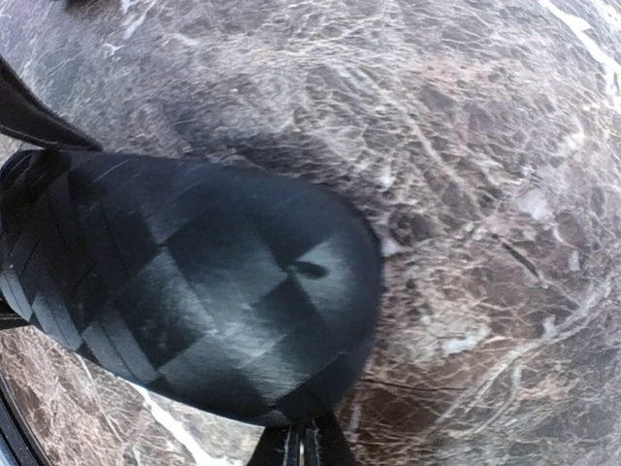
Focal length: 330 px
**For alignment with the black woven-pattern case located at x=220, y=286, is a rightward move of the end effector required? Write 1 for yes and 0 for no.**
0

